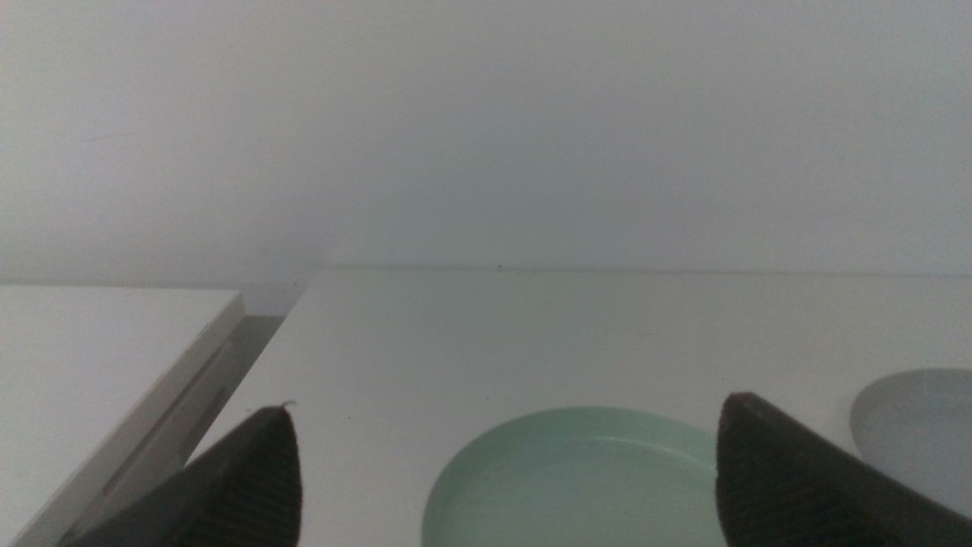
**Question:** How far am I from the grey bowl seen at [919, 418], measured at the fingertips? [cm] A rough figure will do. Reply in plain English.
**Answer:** 41 cm, roughly.

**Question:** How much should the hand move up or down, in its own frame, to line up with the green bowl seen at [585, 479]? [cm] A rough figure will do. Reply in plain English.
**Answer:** Just 17 cm down.

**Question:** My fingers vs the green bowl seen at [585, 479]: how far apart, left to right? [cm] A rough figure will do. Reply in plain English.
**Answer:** My estimate is 5 cm right.

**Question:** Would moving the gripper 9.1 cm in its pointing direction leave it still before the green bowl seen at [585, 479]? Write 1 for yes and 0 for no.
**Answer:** 1

